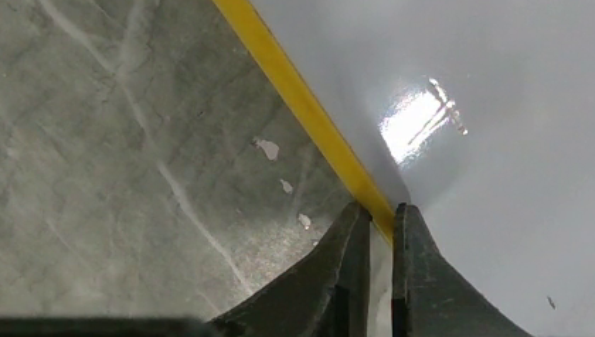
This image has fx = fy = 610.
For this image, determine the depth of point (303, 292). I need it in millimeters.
about 91 millimeters

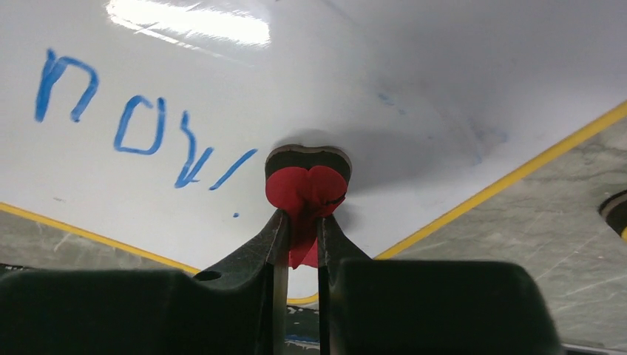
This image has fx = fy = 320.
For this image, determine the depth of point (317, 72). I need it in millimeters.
about 117 millimeters

